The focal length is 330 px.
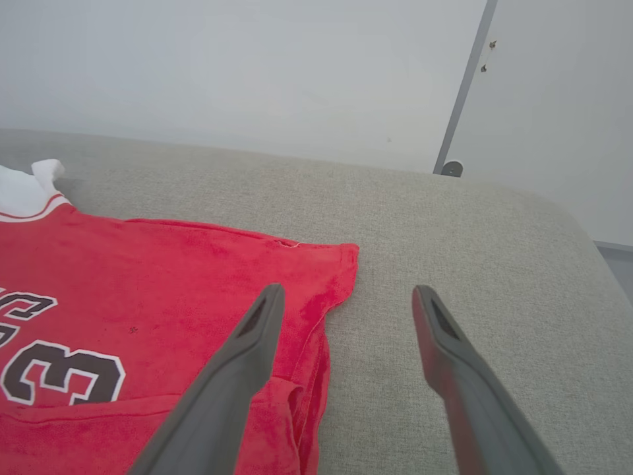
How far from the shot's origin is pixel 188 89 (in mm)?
586

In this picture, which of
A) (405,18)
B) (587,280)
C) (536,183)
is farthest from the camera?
(536,183)

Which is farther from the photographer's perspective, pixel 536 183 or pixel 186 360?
pixel 536 183

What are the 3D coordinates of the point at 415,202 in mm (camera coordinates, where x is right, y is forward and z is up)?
(119, 384, 41)

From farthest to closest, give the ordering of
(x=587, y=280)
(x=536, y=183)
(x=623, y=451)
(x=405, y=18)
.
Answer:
1. (x=536, y=183)
2. (x=405, y=18)
3. (x=587, y=280)
4. (x=623, y=451)

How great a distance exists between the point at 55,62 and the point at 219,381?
0.741m

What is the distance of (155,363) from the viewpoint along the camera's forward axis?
238 millimetres

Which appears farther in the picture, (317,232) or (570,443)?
(317,232)

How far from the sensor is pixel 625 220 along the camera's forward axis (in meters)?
0.775

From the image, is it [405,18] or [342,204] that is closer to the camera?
[342,204]

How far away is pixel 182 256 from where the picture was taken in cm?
29.9

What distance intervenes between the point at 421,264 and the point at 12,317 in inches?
13.17

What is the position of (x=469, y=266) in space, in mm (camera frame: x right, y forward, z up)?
(151, 311, -29)

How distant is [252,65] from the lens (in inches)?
21.65

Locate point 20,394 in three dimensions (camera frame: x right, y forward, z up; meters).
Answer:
(-0.194, 0.220, -0.103)

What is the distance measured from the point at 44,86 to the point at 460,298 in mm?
772

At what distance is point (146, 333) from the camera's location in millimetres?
252

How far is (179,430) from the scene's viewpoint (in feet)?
0.202

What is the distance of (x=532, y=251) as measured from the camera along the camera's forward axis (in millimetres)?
337

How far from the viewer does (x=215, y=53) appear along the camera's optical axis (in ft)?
1.777

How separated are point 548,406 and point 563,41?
0.641 metres

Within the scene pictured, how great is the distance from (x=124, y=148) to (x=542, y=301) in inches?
20.46

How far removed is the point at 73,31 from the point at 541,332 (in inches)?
30.33
